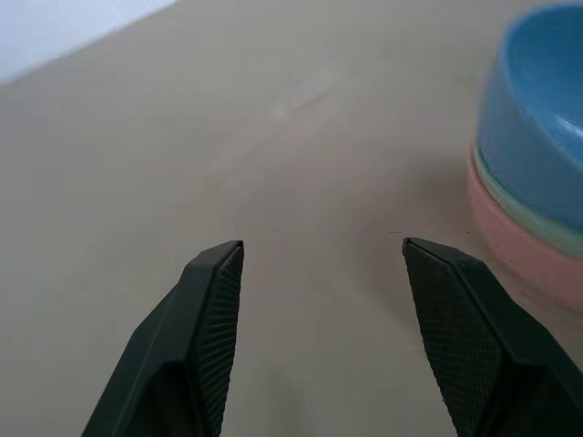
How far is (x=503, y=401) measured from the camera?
60 millimetres

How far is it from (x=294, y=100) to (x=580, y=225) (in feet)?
0.89

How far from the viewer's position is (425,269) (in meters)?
0.09

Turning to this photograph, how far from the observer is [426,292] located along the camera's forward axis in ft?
0.28

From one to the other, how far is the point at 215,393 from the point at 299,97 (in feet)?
1.07

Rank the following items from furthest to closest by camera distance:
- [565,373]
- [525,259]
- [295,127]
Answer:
[295,127]
[525,259]
[565,373]

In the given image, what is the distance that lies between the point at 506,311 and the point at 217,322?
0.176 feet

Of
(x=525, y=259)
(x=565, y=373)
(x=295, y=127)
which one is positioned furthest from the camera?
(x=295, y=127)

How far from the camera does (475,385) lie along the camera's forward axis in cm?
6.5

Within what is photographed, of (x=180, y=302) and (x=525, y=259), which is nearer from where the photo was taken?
(x=180, y=302)

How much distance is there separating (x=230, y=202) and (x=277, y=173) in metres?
0.04

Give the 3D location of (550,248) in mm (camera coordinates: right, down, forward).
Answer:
(114, 13, 156)

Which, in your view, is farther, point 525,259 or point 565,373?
point 525,259

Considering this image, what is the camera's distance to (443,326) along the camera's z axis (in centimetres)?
7.7

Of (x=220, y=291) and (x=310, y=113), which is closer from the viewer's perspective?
(x=220, y=291)

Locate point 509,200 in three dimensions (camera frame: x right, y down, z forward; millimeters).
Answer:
(100, -9, 164)

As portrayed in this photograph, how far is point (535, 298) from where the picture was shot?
18.2 cm

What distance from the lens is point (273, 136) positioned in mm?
317

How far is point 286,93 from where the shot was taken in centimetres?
36.3

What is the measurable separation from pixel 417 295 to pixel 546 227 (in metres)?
0.10

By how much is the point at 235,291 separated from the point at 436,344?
4.8 cm

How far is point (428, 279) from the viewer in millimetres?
85

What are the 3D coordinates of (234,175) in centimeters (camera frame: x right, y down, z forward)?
(-4.6, -3.6, 28.9)
